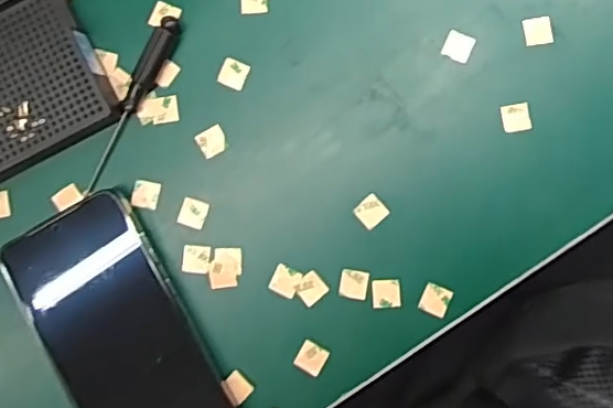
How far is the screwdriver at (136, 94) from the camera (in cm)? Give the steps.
Opposite edges: (176, 17), (86, 196)
True size across the line of sight: about 11.6 cm
Size in the image = sqrt((176 - 86)^2 + (196 - 17)^2) = 200 px
Focal length: about 630 px
Distance = focal length * true size / size in the image = 630 * 11.6 / 200 = 36.5 cm
